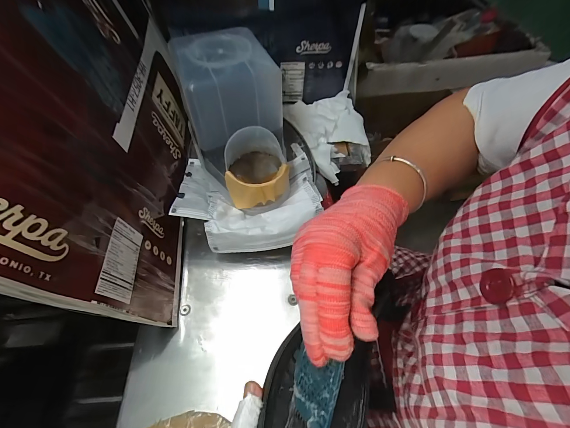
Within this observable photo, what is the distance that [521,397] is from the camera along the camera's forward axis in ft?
0.477

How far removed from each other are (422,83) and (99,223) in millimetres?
1318

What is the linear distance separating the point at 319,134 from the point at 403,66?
879 millimetres

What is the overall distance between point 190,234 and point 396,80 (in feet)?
3.497

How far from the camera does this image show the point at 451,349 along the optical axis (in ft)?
0.630

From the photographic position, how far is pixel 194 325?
360mm

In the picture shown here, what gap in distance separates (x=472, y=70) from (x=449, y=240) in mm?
1349

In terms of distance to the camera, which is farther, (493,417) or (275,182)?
(275,182)

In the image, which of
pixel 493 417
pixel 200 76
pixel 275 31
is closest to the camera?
pixel 493 417

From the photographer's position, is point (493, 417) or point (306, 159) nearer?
point (493, 417)

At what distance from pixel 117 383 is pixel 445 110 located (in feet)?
1.722

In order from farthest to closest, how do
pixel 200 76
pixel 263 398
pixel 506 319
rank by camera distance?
pixel 200 76
pixel 263 398
pixel 506 319

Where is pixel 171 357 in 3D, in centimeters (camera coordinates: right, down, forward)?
(-14.3, 18.1, 34.1)

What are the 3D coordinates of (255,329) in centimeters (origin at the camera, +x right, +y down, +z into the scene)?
(-3.8, 15.0, 35.1)

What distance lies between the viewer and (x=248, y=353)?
0.335 m

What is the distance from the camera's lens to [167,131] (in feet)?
1.426

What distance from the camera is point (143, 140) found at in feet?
1.178

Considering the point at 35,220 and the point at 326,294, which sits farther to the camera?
the point at 35,220

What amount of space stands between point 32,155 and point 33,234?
6.1 cm

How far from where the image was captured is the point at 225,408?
0.991 feet

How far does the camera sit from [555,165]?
20.5 cm

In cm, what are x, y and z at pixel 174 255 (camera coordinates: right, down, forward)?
(-15.6, 5.8, 38.2)

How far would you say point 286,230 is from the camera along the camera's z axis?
37.4 cm
